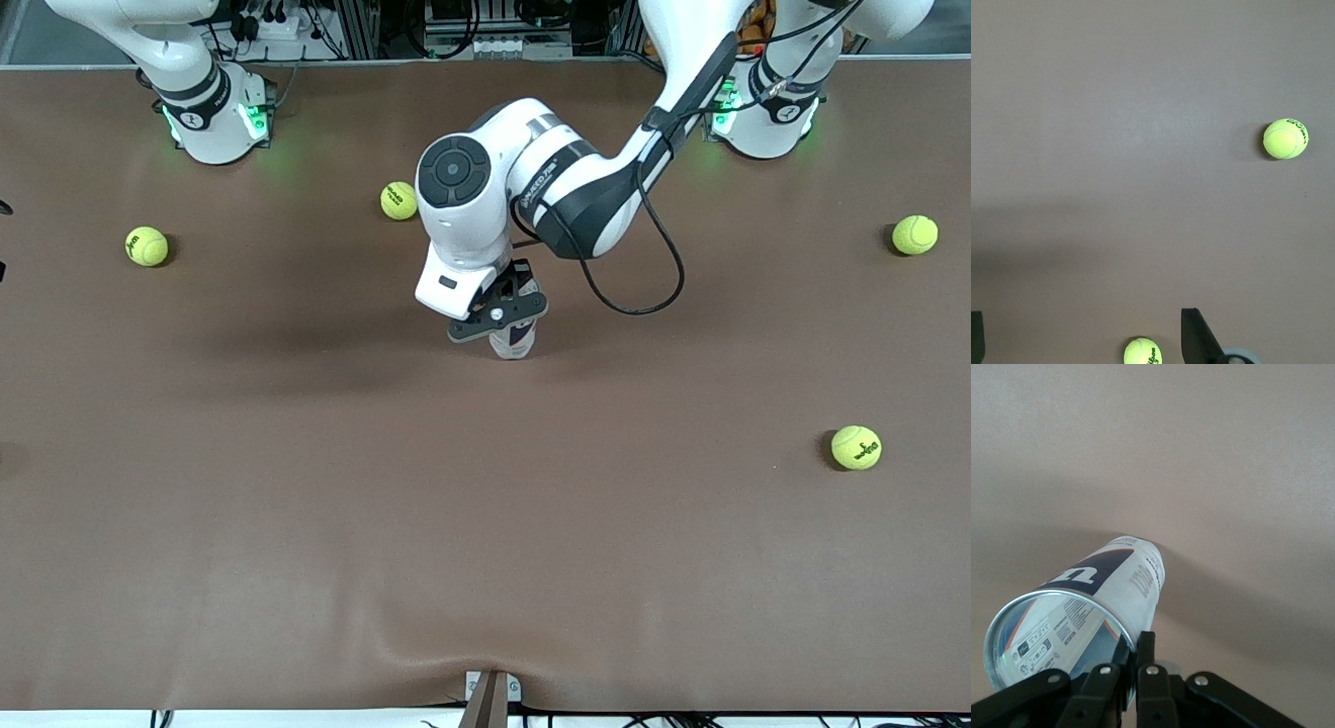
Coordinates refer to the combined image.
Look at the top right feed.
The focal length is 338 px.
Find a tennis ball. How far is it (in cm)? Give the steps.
Location: (1141, 357)
Edges: (1123, 358), (1162, 358)
Span in the image = 1162 - 1123 = 39 px
Real span ≈ 6.8 cm
Distance = focal length · real span / span in the image = 338 · 6.8 / 39 = 58.9 cm
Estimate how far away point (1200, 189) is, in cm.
59.5
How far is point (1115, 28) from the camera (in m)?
0.56
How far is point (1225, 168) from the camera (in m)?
0.59
